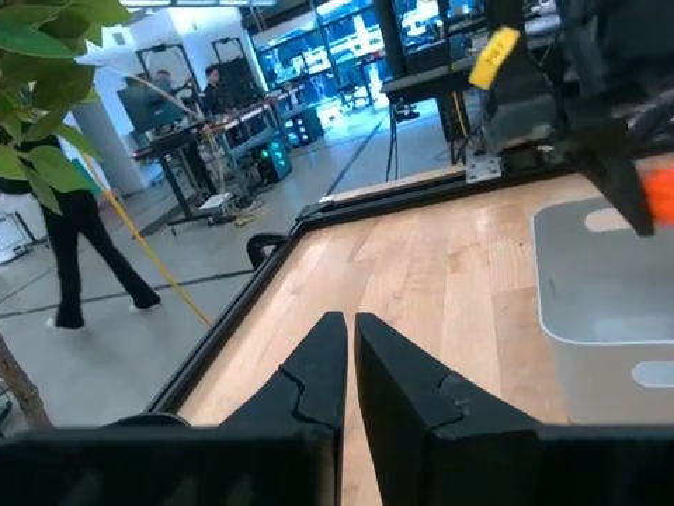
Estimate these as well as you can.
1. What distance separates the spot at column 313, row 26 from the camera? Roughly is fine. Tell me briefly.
That's 4.9 meters.
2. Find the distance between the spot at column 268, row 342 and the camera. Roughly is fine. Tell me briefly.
Roughly 0.5 meters from the viewpoint.
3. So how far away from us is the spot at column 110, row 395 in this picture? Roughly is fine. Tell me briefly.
Estimated at 2.2 meters.
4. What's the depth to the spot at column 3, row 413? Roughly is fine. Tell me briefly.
2.3 meters from the camera.
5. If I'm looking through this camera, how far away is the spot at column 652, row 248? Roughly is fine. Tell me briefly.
I'd estimate 0.4 meters.
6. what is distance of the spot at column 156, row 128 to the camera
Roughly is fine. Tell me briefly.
It's about 4.3 meters away.
